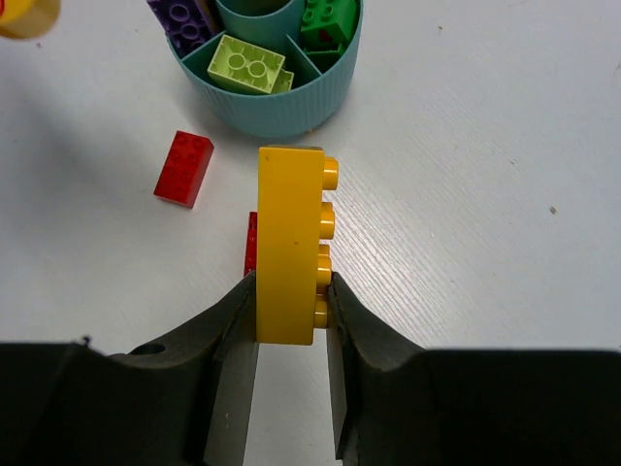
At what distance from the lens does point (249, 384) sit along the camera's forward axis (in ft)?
0.375

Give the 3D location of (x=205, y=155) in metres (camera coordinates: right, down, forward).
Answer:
(-0.096, -0.075, 0.345)

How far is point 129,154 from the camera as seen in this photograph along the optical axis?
36.3 cm

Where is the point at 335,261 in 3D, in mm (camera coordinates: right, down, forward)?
(22, 20, 338)

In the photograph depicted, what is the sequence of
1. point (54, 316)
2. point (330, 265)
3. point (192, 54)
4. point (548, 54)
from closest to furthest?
point (330, 265)
point (192, 54)
point (54, 316)
point (548, 54)

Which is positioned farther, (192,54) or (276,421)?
(276,421)

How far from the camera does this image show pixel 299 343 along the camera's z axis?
0.418 feet

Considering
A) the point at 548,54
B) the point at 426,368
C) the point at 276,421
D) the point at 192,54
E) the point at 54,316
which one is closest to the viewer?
the point at 426,368

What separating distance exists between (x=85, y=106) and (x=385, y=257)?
328 mm

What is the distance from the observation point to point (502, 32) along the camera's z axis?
37.3cm

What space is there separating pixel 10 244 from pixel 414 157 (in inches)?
15.20

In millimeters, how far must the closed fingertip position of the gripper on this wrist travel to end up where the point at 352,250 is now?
196

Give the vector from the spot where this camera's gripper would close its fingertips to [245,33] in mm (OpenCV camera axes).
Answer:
(-40, -162, 118)

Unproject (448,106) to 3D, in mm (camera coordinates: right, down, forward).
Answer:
(132, -127, 361)

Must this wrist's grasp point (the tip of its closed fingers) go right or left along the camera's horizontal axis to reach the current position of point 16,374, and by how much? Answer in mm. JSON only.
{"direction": "left", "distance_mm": 19}

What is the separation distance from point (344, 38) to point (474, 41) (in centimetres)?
17.6

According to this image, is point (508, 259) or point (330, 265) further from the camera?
point (508, 259)

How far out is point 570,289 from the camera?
328 mm

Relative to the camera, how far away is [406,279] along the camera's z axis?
0.334 meters

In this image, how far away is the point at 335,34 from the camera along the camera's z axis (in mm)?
273

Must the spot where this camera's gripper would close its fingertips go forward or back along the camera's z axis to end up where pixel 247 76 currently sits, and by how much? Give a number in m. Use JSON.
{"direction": "forward", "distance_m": 0.127}

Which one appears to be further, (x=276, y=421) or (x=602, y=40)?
(x=602, y=40)

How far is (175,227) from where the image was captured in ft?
1.144

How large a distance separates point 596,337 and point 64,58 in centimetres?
56.7

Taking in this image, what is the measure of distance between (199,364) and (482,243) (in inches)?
12.76

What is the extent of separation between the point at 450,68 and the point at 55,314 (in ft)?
1.428

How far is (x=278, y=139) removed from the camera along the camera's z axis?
0.359 m
